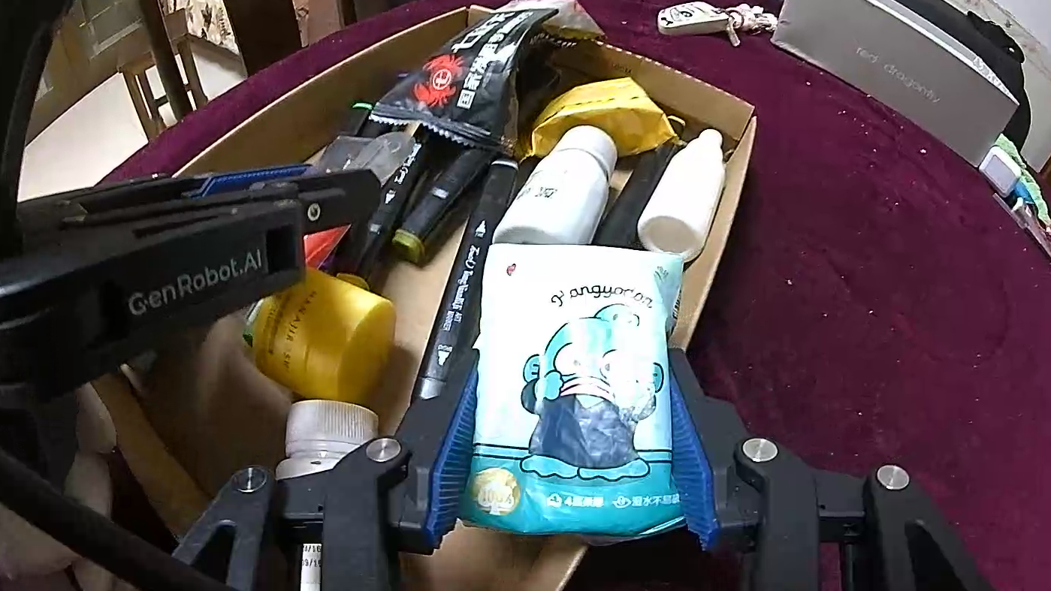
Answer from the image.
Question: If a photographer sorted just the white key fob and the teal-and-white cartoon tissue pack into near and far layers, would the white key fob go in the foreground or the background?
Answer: The background

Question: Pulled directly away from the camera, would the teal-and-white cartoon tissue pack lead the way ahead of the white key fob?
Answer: No

